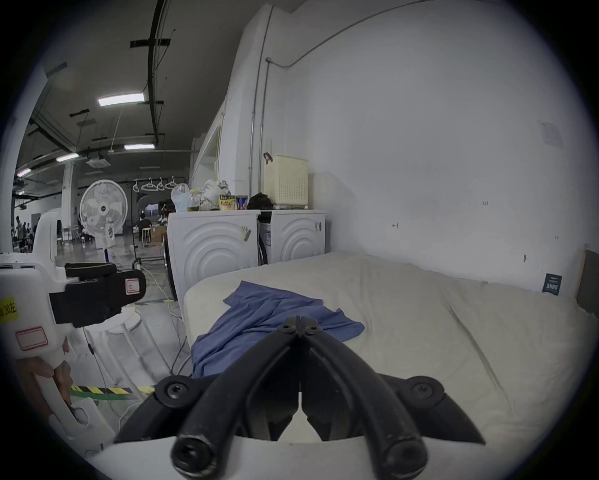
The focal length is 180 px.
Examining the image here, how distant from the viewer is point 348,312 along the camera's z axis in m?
0.536

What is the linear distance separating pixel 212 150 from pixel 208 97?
248.0 cm

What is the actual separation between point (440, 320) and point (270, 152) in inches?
89.03

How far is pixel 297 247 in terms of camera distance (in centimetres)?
135.9

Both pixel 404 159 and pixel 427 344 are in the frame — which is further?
pixel 404 159

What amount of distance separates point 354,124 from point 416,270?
1283mm

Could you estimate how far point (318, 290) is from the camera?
70.8 cm

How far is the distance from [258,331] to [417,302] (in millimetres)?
575

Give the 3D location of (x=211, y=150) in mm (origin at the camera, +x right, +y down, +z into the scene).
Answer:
(-1983, -2031, 3364)

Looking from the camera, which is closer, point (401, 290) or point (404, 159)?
point (401, 290)

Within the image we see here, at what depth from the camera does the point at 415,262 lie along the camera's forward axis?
105.5cm

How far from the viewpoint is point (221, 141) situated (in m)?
2.278

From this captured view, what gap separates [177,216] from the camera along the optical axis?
31.41 inches

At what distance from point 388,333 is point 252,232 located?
93.9 centimetres

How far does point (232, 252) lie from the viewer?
1033mm

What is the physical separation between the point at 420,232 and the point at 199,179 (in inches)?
209.51

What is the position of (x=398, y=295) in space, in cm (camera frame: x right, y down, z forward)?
(40.5, 22.5, 62.9)

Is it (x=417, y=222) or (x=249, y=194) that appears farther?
(x=249, y=194)

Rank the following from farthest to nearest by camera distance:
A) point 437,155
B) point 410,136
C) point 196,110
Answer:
point 196,110, point 410,136, point 437,155

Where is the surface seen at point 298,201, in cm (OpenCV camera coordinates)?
(-1.3, -36.3, 162.1)

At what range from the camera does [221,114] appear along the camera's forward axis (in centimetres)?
233.4

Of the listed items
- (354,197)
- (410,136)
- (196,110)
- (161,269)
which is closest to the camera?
(410,136)

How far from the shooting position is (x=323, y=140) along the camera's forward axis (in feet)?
5.279
